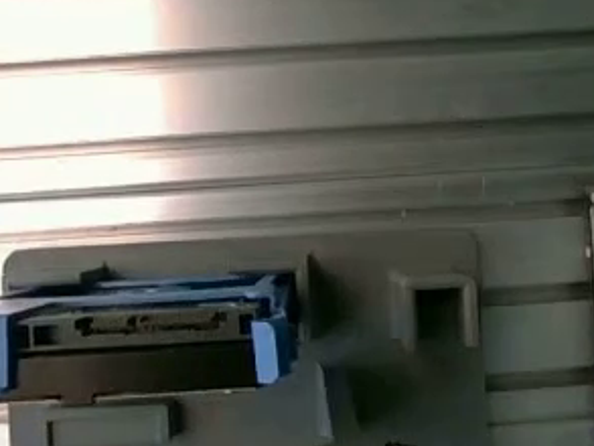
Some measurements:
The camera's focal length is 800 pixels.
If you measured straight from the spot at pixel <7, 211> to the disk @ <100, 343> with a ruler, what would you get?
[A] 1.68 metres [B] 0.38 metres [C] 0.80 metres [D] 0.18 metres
[D] 0.18 metres

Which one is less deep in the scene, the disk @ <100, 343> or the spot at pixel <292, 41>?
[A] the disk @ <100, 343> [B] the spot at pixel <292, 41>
[A] the disk @ <100, 343>

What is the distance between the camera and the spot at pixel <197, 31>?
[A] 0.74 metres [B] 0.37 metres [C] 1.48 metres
[B] 0.37 metres

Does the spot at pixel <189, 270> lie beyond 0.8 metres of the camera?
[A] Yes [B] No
[B] No

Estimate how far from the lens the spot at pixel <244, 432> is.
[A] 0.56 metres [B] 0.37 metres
[B] 0.37 metres

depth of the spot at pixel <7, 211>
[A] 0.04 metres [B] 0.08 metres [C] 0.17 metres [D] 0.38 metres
[D] 0.38 metres

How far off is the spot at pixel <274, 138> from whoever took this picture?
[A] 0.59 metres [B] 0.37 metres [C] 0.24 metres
[B] 0.37 metres

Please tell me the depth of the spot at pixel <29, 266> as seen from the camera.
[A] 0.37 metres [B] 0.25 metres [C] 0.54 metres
[A] 0.37 metres

